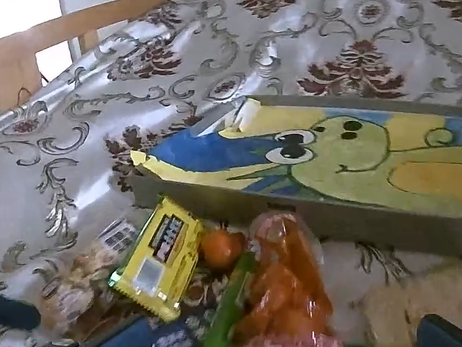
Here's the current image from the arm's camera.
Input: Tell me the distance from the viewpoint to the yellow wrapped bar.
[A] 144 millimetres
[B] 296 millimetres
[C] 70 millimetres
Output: B
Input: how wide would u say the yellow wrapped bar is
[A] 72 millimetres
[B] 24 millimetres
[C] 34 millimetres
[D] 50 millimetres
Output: D
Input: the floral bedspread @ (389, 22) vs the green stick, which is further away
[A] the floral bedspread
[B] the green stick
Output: A
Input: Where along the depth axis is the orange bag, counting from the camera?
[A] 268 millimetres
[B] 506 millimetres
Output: A
